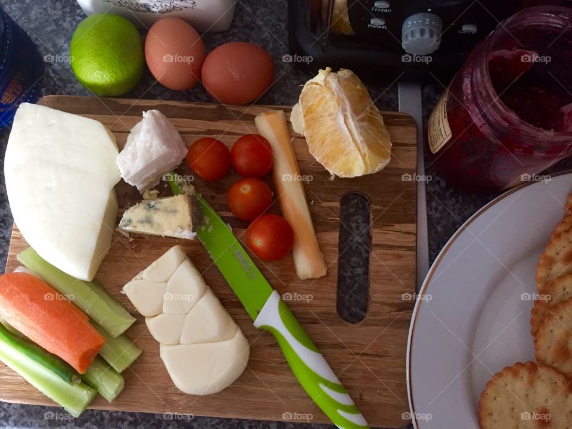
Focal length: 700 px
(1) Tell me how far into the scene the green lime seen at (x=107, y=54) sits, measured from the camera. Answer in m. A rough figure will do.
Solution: 0.49 meters
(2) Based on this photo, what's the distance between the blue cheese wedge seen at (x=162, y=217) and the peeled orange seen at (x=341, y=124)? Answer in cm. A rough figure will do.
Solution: 14 centimeters
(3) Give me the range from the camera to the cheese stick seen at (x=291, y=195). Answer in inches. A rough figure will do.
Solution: 20 inches
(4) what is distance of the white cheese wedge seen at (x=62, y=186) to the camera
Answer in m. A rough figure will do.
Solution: 0.49 meters
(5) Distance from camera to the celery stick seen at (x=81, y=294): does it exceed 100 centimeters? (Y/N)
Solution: N
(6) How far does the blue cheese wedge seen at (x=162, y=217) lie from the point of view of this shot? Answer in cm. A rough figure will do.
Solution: 49 centimeters
